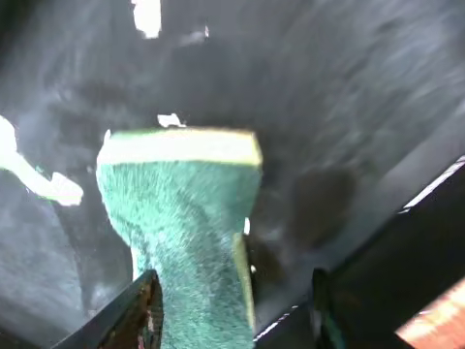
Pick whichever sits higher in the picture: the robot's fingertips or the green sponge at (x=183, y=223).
the green sponge at (x=183, y=223)

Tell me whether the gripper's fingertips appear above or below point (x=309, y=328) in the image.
above

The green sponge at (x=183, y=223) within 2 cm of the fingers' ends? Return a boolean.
false

